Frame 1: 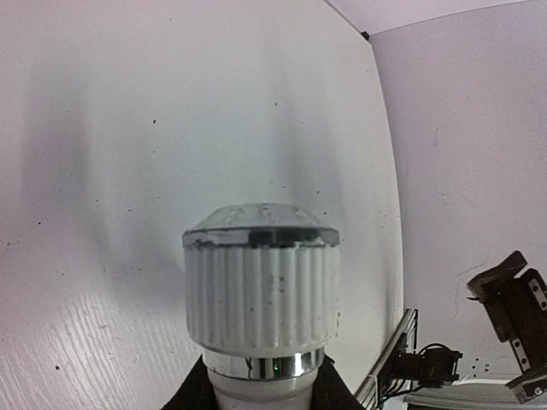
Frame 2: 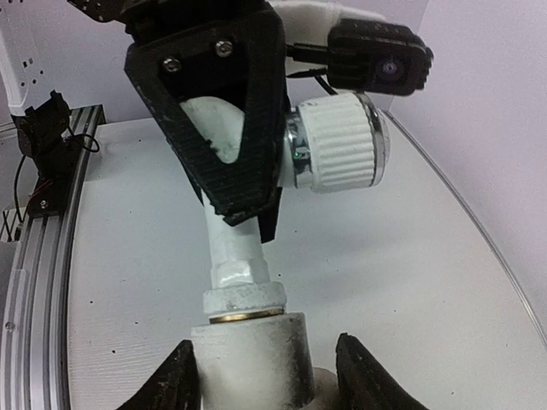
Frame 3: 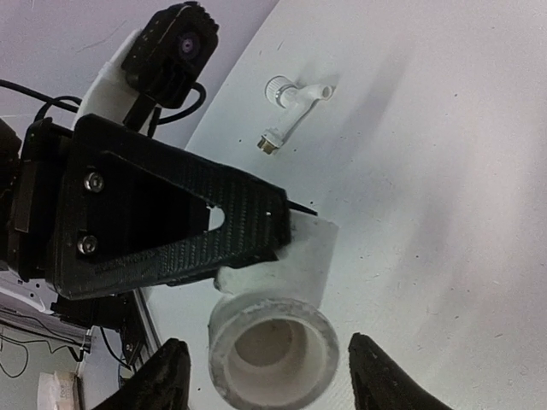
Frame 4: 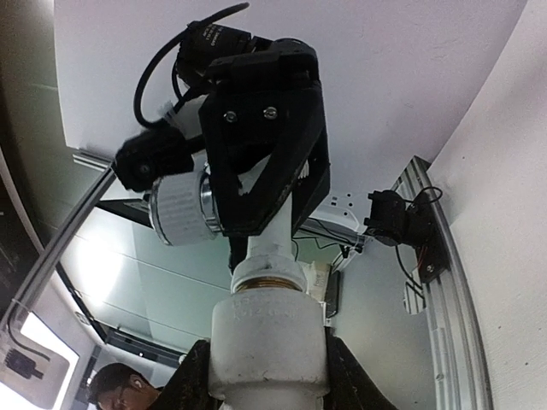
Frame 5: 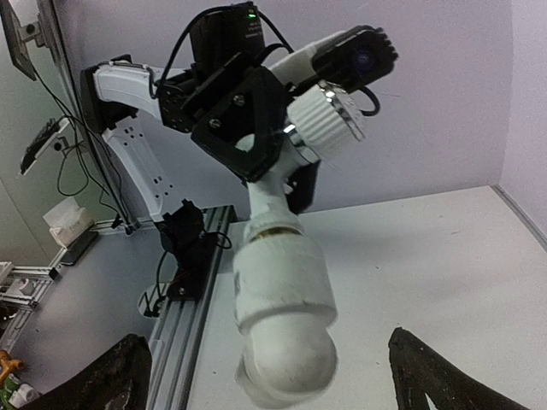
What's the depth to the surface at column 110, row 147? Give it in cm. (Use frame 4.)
73.8
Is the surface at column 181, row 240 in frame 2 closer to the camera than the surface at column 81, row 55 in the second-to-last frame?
Yes.
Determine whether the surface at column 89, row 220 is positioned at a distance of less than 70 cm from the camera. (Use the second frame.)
Yes.
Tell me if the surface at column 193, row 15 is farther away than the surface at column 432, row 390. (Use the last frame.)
Yes.
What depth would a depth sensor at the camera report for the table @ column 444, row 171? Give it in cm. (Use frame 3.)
19.2
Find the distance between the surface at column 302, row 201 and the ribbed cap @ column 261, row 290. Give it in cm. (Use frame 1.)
27.7
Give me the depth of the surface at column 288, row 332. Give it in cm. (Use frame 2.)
8.0
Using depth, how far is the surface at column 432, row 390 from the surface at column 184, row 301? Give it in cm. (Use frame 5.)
54.1
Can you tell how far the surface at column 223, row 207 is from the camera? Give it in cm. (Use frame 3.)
8.5
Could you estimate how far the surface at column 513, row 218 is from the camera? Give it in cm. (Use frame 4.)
33.2
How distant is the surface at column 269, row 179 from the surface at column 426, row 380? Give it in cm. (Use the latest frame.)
11.0
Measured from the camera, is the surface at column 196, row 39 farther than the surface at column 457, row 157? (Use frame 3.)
No.
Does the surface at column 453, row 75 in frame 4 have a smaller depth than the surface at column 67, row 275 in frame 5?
Yes.
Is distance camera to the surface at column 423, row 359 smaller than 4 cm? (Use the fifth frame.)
No.
